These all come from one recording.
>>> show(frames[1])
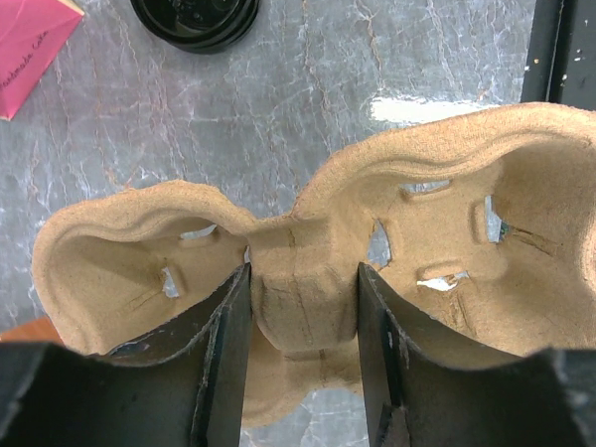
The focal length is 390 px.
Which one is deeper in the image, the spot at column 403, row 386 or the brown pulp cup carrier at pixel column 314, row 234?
The brown pulp cup carrier at pixel column 314, row 234
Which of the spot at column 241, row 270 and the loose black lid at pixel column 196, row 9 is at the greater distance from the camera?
The loose black lid at pixel column 196, row 9
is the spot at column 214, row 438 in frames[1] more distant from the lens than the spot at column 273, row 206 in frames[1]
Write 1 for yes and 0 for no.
0
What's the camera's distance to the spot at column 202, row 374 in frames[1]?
Approximately 3.1 inches
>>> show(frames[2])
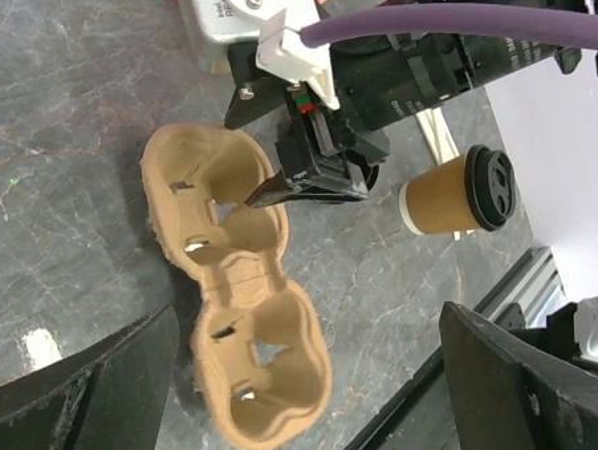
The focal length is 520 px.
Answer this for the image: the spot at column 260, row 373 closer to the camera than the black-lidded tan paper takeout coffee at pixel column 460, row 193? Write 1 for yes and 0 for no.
1
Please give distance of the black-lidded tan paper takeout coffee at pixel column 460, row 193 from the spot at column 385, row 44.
Approximately 11.6 inches
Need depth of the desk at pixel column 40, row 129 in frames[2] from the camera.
Approximately 12.5 inches
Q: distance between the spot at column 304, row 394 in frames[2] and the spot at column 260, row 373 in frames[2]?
Approximately 1.5 inches
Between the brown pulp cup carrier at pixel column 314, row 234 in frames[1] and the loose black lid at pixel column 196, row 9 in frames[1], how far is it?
Approximately 9.1 inches
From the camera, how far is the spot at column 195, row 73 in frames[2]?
Approximately 16.2 inches
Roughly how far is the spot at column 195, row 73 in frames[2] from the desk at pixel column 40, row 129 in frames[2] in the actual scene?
Approximately 5.3 inches
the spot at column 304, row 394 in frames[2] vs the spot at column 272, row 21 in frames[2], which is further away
The spot at column 304, row 394 in frames[2]
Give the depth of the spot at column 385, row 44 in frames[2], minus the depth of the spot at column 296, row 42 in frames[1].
-1.9 inches
